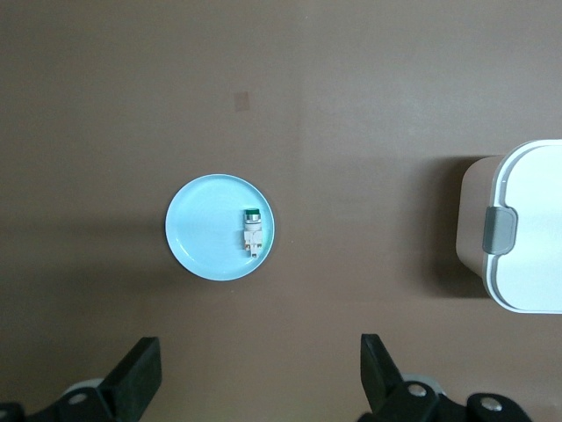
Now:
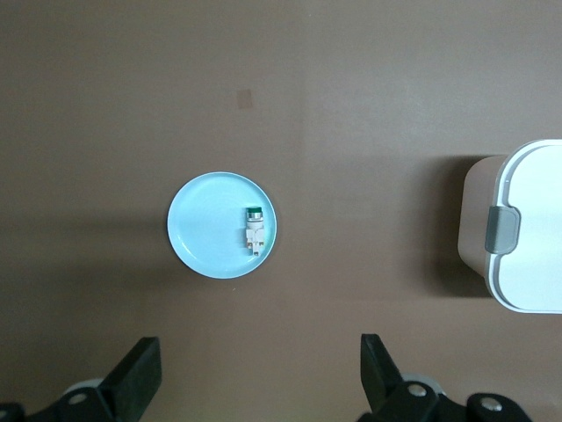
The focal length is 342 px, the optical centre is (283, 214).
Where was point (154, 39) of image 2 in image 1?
[152, 42]
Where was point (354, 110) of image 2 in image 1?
[351, 111]
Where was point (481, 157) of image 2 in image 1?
[478, 158]
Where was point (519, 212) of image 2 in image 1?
[516, 212]
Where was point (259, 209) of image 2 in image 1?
[257, 211]
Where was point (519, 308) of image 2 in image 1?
[517, 308]
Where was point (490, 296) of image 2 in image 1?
[488, 297]
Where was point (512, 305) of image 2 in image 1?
[510, 305]
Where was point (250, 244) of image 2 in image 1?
[248, 246]
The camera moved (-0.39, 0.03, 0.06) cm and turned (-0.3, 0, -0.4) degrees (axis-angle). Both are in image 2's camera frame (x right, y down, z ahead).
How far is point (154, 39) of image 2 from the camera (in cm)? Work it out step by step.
Same point in image 1: (152, 42)
Lens distortion: small
Corrected for the turn = (152, 42) rotated by (0.3, 0, 0.4) degrees = (153, 39)
Disparity in x = 153 - 154 = -1 px, too small to triangulate
Estimated depth ≈ 54.5 cm
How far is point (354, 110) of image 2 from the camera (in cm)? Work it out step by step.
Same point in image 1: (351, 111)
Lens distortion: small
Corrected for the turn = (351, 111) rotated by (0.3, 0, 0.4) degrees = (352, 110)
Disparity in x = 352 - 354 = -2 px, too small to triangulate
Estimated depth ≈ 57.0 cm
